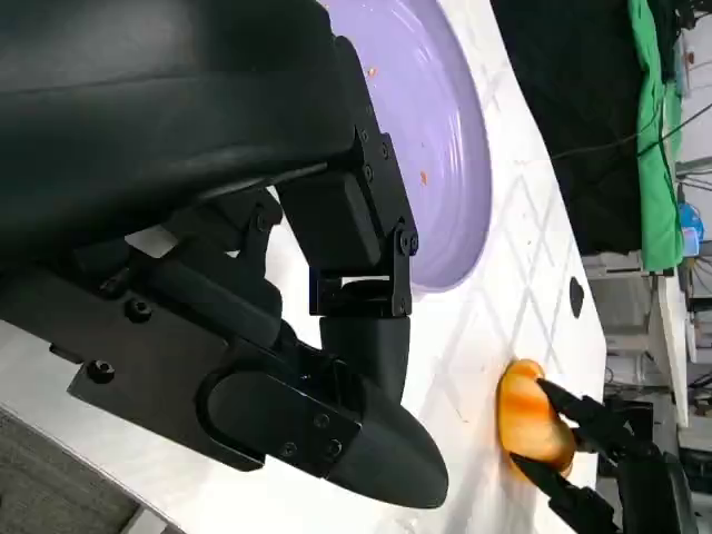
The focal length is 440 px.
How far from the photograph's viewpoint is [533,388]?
1.224 feet

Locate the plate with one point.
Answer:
[451,167]

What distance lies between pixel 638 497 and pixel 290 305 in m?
0.276

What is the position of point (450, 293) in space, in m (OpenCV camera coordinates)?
(0.067, 0.019, 0.333)

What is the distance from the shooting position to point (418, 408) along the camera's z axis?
28.8 centimetres

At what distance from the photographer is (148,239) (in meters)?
0.159

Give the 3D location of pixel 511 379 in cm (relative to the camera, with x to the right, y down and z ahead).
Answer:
(13.1, 9.8, 38.4)

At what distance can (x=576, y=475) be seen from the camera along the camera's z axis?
55.3 centimetres

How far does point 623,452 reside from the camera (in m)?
0.320

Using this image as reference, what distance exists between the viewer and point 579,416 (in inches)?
13.58

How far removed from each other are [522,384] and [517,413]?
26mm

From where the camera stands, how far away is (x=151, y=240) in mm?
160

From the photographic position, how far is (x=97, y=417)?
0.144m
